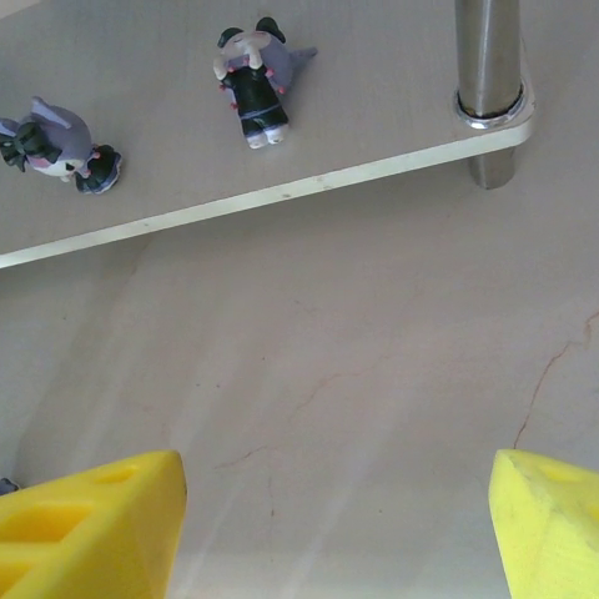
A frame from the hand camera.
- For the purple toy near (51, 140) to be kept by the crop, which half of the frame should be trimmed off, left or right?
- right
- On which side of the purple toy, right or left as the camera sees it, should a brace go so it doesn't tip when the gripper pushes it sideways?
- left
